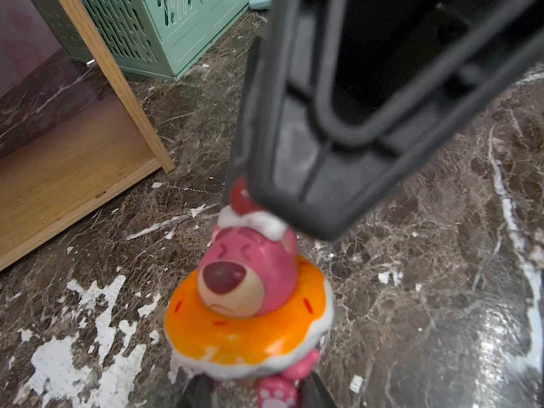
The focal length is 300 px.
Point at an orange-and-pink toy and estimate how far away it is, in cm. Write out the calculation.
Location: (249, 313)
Edges: (197, 266), (321, 335)
Apparent size = sqrt((321 - 197)**2 + (335 - 266)**2) = 142 px
Actual size ~ 4.1 cm
Depth = focal length * actual size / apparent size = 300 * 4.1 / 142 = 8.7 cm
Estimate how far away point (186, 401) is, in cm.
7.8
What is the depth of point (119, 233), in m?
0.268
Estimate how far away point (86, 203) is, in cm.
27.1
